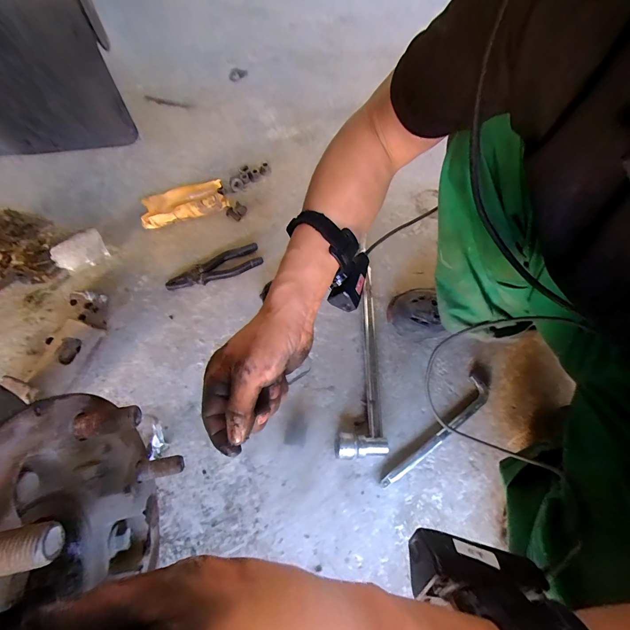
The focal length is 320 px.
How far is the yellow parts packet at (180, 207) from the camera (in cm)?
69.9
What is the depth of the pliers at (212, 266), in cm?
64.1
